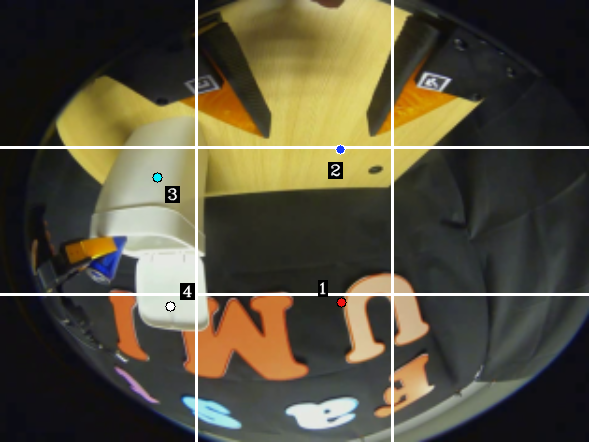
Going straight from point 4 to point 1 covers 42.7 cm.
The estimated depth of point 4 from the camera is 33.2 cm.
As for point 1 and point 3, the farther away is point 1.
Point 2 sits 49.5 cm from the camera.
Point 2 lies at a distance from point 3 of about 44.5 cm.
